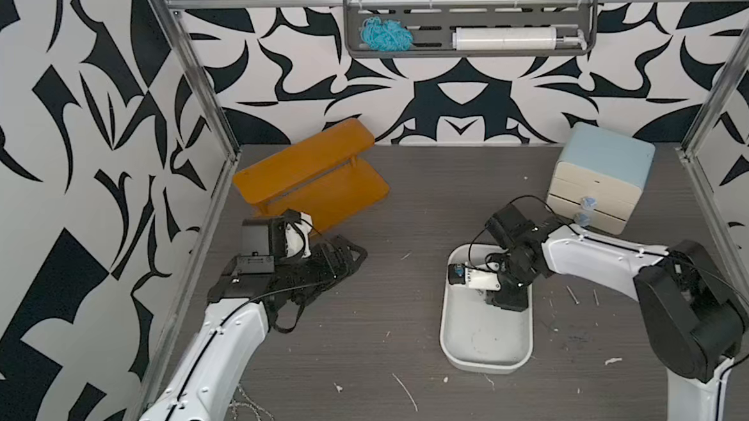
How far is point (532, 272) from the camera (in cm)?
79.0
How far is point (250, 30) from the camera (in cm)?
101.7
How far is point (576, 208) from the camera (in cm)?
102.4
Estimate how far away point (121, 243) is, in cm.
85.9
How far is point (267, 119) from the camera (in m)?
1.191
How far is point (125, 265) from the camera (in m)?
0.869
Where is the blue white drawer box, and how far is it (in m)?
(598, 179), 0.968 m
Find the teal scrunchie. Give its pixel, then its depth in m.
(387, 35), 0.919 m
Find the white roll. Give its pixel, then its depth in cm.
(465, 38), 91.6 cm
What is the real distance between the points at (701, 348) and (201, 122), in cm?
109.6
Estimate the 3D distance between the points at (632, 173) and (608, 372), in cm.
38.3
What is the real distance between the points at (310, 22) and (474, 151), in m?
0.503
